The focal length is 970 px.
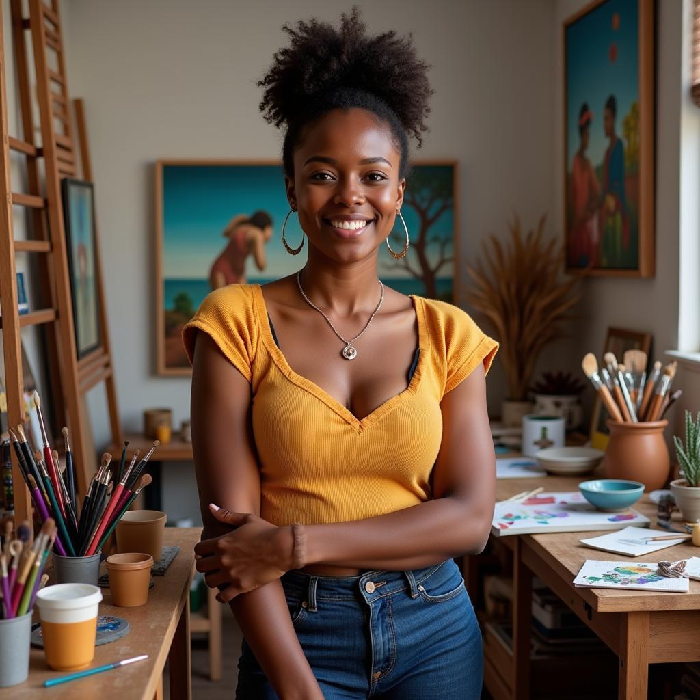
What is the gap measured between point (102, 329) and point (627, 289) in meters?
1.99

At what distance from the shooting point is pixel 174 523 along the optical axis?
3953 mm

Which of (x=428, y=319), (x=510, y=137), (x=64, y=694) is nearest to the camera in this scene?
(x=64, y=694)

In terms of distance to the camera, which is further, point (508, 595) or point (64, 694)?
point (508, 595)

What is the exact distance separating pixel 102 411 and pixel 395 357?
8.30 ft

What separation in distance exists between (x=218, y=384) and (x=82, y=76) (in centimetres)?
272

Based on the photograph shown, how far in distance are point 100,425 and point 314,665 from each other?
8.59ft

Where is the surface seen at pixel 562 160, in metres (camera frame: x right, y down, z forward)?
(0.84, -0.74, 3.82)

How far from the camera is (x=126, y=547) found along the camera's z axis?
177 cm

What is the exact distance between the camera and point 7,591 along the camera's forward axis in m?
1.26

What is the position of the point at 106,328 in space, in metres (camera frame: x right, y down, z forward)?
(-0.95, -0.08, 3.79)

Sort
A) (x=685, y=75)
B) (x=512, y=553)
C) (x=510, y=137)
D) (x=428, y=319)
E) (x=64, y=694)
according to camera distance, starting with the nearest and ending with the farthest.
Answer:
(x=64, y=694) → (x=428, y=319) → (x=685, y=75) → (x=512, y=553) → (x=510, y=137)

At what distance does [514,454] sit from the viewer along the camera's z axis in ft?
10.8

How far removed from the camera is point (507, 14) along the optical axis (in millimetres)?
3936

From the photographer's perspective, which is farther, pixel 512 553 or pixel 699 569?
pixel 512 553

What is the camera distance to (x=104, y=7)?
3861 millimetres

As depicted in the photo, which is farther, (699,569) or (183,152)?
(183,152)

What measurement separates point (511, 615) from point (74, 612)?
2203mm

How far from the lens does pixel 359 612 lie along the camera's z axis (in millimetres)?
1535

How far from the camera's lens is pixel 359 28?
1715 millimetres

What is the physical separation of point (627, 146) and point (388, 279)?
46.4 inches

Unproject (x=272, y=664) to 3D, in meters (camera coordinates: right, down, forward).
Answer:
(-0.12, 0.48, 1.47)

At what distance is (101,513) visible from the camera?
156 cm
